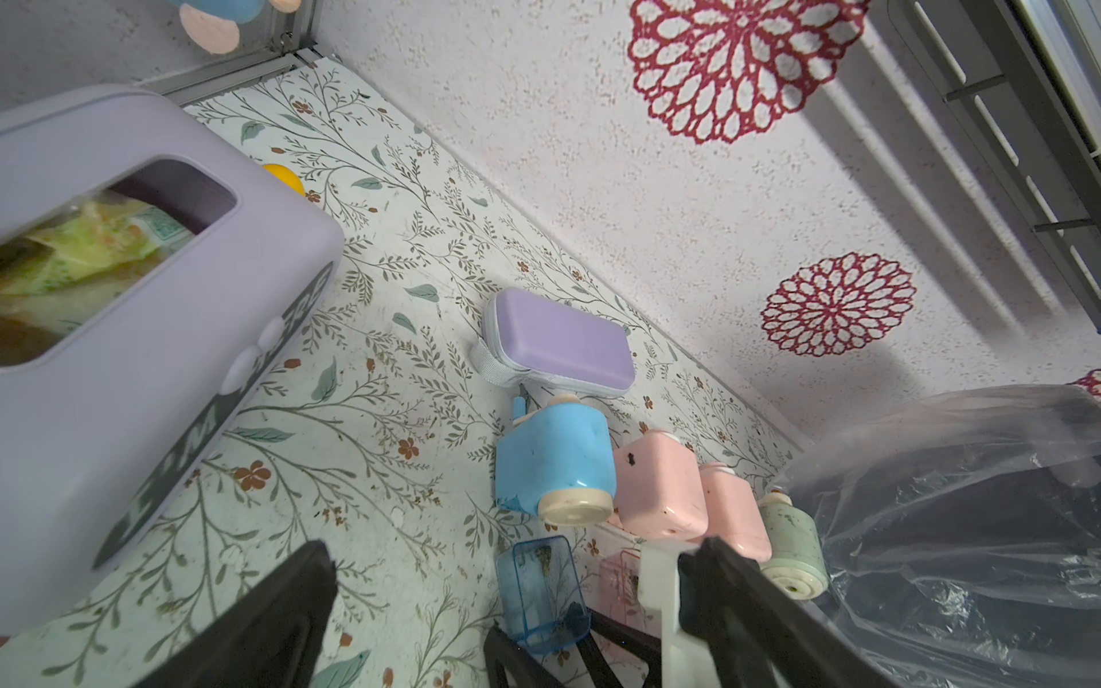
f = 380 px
Operator: the case @ column 563, row 341 how wide
Report lengths in mm. Answer in JSON.
Robot: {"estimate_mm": 76}
Operator: distance from camera to the pink sharpeners @ column 659, row 488? Report lengths in mm. Answer in JSON.
Robot: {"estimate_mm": 282}
Operator: Measure the straight-line distance from the green sharpener @ column 796, row 544 to the case @ column 563, row 341. Report lengths in mm. Answer in JSON.
Robot: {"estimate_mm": 267}
Operator: Tell me the distance between the camera and the case @ column 563, row 341. Report lengths in mm. Answer in JSON.
Robot: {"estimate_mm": 337}
